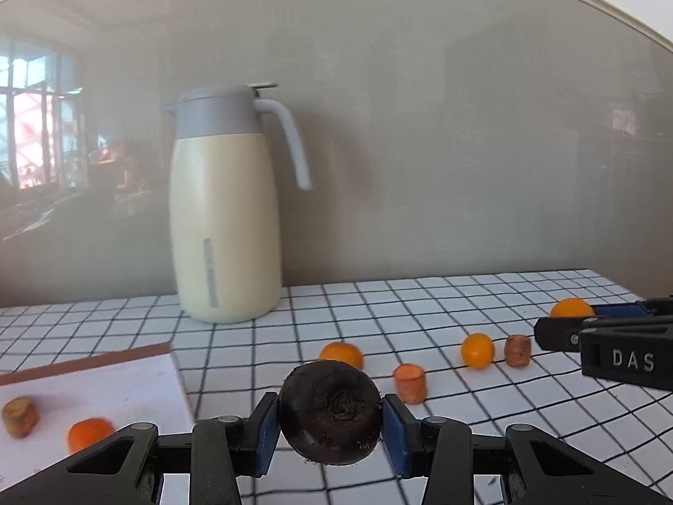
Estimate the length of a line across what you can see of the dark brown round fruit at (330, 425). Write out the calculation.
True size ≈ 3.8 cm
Edge pixels: (330, 360), (330, 464)
Apparent size = 464 − 360 = 104 px
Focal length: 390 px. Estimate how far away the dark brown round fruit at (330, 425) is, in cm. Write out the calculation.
Distance = focal length × true size ÷ apparent size = 390 × 3.8 ÷ 104 = 14.2 cm
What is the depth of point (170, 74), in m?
0.45
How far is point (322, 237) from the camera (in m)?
0.57
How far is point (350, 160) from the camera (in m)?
0.53
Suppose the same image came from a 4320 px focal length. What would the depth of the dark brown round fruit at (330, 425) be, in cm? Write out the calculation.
Distance = focal length × true size ÷ apparent size = 4320 × 3.8 ÷ 104 = 157.8 cm
